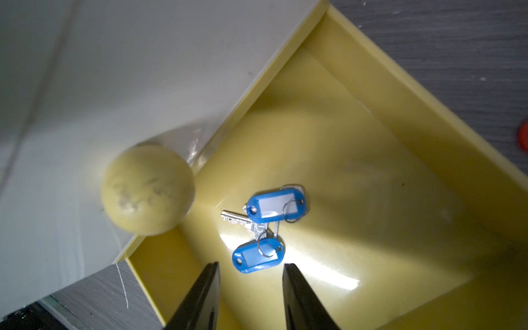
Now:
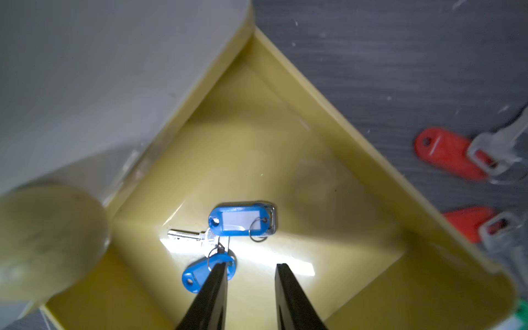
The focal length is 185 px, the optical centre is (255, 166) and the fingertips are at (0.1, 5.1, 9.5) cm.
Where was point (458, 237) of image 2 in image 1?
out of view
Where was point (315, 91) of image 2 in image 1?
[401, 71]
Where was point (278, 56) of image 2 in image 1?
[355, 34]
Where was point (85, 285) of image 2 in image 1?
[156, 250]
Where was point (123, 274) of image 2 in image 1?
[183, 247]
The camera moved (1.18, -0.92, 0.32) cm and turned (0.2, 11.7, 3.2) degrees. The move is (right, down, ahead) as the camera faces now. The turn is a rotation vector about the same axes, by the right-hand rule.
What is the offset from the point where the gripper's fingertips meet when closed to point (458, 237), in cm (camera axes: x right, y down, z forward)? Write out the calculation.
Same point in image 1: out of view, so can't triangulate
Depth by eye ≈ 7.7 cm
Right of the camera = (x - centre x) × depth / focal length = (458 - 255) × 7.7 / 185 = 8.4 cm
Down from the camera = (y - centre y) × depth / focal length = (237 - 166) × 7.7 / 185 = 3.0 cm
From the fingertips = (right, down, depth) - fingertips = (8.4, 3.0, 7.7) - (0.1, 5.1, 9.5) = (8.3, -2.1, -1.8) cm
Would closing now pinch that exact spot? no
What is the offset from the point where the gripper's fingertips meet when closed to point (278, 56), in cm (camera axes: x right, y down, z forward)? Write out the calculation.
Same point in image 1: (355, 34)
Lens distortion: small
With the camera's turn undone = (355, 34) rotated by (-0.2, -11.7, -3.2) degrees = (304, 41)
Parallax in x = 304 - 278 = 26 px
Pixels from centre = 304 - 255 = 49 px
Depth = (focal length × move right - pixels from centre × move ahead) / parallax = (185 × 1.18 - 49 × 0.32) / 26 = (218.3 - 15.68) / 26 = 202.62 / 26 = 7.8 cm
Right of the camera ≈ 0.9 cm
Down from the camera ≈ -4.3 cm
From the fingertips = (right, down, depth) - fingertips = (0.9, -4.3, 7.8) - (0.1, 5.1, 9.5) = (0.8, -9.4, -1.7) cm
Would closing now pinch that exact spot? no
